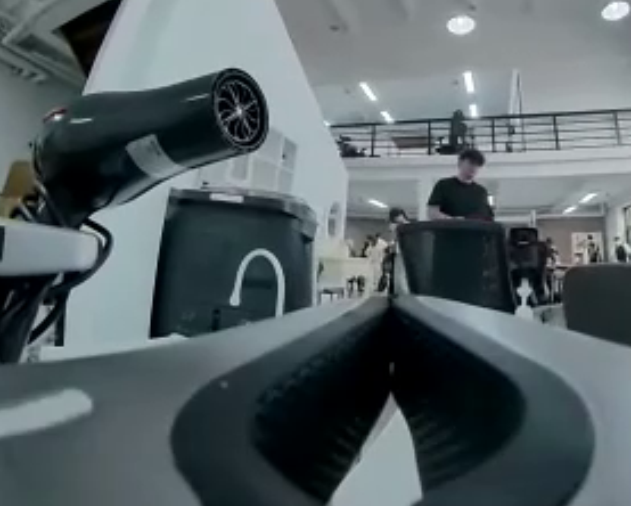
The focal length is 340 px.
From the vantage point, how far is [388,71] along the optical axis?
19.888ft

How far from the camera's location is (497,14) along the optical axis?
4656 mm

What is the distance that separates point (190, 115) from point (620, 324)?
116.6 cm

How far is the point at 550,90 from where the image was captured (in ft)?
16.505

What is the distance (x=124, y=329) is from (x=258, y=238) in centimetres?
60.0

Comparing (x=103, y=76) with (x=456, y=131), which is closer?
(x=103, y=76)

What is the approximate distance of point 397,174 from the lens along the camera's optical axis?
6.109m

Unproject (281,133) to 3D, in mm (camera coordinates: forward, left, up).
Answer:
(3225, 360, 1123)

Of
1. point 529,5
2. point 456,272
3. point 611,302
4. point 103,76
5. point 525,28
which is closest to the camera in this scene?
point 611,302

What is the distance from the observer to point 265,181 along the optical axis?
10.009 ft

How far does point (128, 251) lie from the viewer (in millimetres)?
1262

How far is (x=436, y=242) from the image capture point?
1.268 meters

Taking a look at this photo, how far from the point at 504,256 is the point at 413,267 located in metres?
0.403

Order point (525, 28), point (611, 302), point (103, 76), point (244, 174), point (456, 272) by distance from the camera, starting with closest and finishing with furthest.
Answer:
point (611, 302) < point (456, 272) < point (103, 76) < point (244, 174) < point (525, 28)

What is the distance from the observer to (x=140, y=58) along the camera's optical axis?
1184mm

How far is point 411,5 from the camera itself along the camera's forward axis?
4.988m

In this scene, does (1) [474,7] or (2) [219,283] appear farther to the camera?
(1) [474,7]

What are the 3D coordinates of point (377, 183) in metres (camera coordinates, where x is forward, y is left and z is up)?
(6.434, -1.152, 1.286)

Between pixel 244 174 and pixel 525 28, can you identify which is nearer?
pixel 244 174

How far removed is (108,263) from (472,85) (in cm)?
673.9

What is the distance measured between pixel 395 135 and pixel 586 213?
4.482 meters

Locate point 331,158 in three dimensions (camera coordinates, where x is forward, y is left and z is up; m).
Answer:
(4.536, -0.191, 1.245)

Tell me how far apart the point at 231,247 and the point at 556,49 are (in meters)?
6.783
